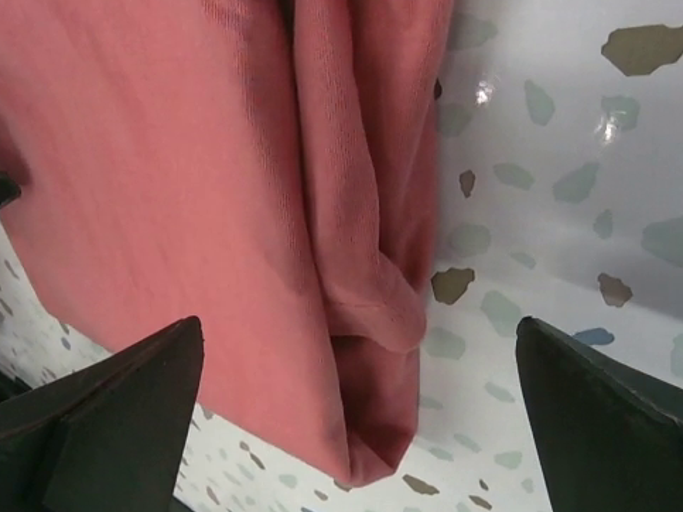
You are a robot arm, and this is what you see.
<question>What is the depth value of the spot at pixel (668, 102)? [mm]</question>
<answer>124</answer>
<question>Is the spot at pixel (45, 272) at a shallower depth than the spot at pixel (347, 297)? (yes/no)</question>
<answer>no</answer>
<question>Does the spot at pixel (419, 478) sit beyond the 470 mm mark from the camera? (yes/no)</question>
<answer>no</answer>
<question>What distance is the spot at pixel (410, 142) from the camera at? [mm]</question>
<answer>147</answer>
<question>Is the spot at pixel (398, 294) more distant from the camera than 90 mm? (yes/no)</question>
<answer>yes</answer>
